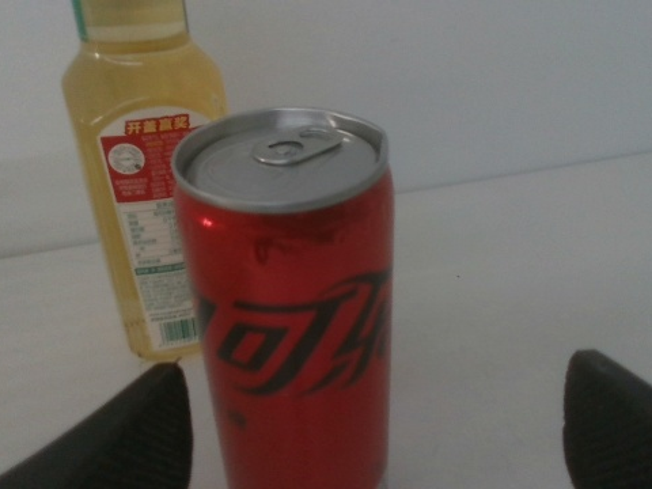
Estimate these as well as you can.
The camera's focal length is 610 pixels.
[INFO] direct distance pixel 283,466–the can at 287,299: 65 mm
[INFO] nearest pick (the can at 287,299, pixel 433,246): The can at 287,299
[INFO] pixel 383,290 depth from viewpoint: 171 mm
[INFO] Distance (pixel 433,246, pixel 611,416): 304 mm
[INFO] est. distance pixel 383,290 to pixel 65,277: 257 mm
